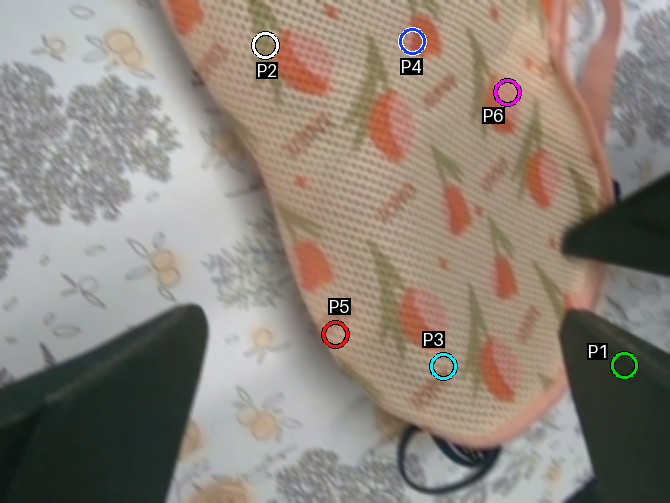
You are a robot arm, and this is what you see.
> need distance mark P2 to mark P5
about 11.9 centimetres
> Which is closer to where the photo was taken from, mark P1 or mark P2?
mark P1
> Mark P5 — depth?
about 25.9 centimetres
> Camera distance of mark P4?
about 25.9 centimetres
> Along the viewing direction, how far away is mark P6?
about 28.6 centimetres
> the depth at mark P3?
about 26.1 centimetres
